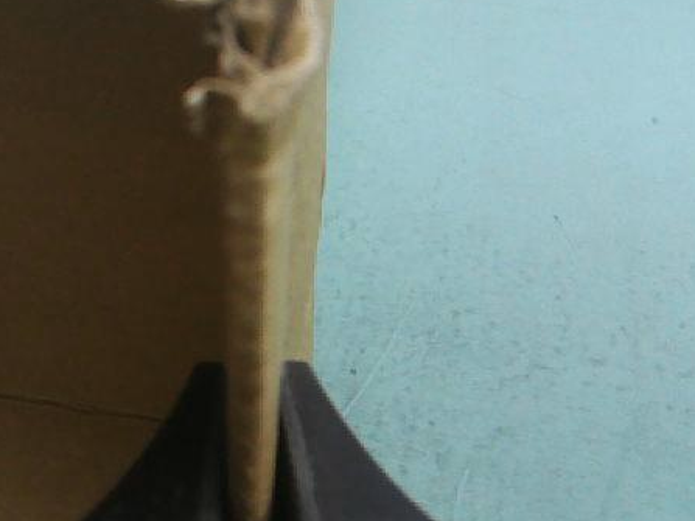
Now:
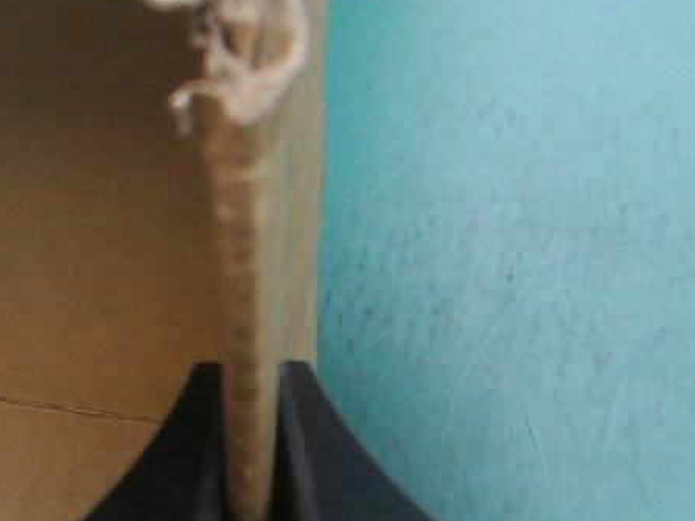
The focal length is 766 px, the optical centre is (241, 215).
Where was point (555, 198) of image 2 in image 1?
[394, 300]
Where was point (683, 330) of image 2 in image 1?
[516, 429]
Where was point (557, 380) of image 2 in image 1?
[400, 476]
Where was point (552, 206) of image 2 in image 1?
[391, 307]
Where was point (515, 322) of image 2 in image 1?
[357, 416]
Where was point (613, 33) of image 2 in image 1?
[439, 167]
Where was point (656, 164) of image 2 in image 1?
[482, 277]
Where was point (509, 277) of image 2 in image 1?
[351, 372]
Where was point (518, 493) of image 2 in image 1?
out of view
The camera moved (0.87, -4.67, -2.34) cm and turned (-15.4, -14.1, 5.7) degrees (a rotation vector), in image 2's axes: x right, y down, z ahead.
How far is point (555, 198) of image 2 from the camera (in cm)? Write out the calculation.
In image 1: (394, 300)
Lens distortion: small
With the camera's turn undone = (394, 300) rotated by (15.4, 14.1, -5.7) degrees = (606, 63)
Parallax in y = 63 - 198 = -135 px
Pixels from centre = 63 - 215 = -152 px
Depth = (focal length * move down - pixels from centre * move ahead) / parallax = (766 * (-4.67) - (-152) * (-2.34)) / (-135) = (-3577.22 - 355.68) / (-135) = -3932.9 / (-135) = 29.1 cm
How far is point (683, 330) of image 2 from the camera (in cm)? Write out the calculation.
In image 1: (516, 429)
Lens distortion: small
With the camera's turn undone = (516, 429) rotated by (15.4, 14.1, -5.7) degrees = (752, 190)
Parallax in y = 190 - 330 = -140 px
Pixels from centre = 190 - 215 = -25 px
Depth = (focal length * move down - pixels from centre * move ahead) / parallax = (766 * (-4.67) - (-25) * (-2.34)) / (-140) = (-3577.22 - 58.5) / (-140) = -3635.72 / (-140) = 26.0 cm
